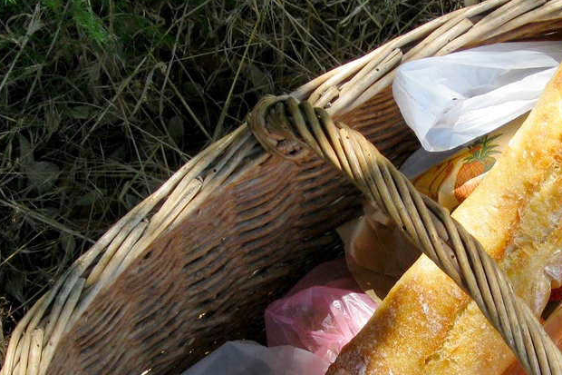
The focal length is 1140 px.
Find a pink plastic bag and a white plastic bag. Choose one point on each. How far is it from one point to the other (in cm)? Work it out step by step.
Pink plastic bag: at (320, 312), depth: about 84.7 cm
White plastic bag: at (472, 89), depth: about 83.2 cm
Offset across the image: about 20.0 cm
Depth offset = 84.7 - 83.2 = 1.5 cm
Distance = sqrt(offset across the image^2 + depth offset^2) = sqrt(20.0^2 + 1.5^2) = 20.1 cm
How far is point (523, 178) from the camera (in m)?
0.753
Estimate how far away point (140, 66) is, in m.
0.903
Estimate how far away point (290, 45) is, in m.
0.964
